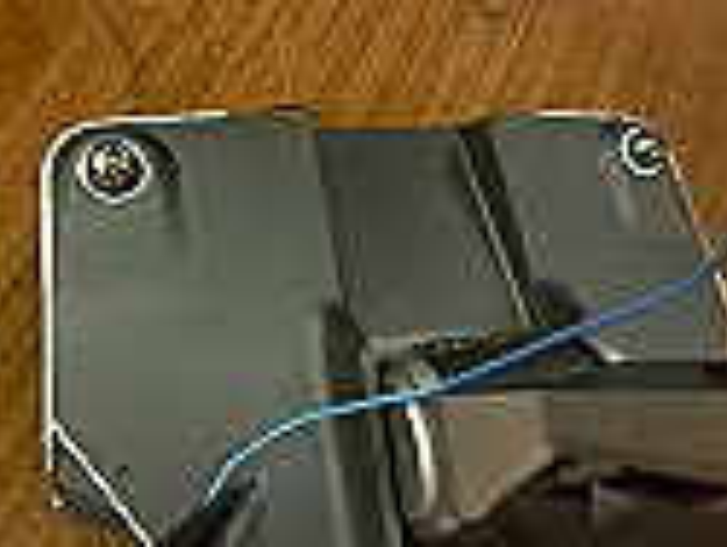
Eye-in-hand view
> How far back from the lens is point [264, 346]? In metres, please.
About 0.411 m from the camera.
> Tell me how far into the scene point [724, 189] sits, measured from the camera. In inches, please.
41.4 in, roughly.
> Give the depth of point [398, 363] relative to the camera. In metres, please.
The depth is 0.380 m.
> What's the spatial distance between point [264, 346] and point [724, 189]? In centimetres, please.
About 103.0 cm apart.
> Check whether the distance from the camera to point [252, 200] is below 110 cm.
yes
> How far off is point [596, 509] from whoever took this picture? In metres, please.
About 0.197 m from the camera.
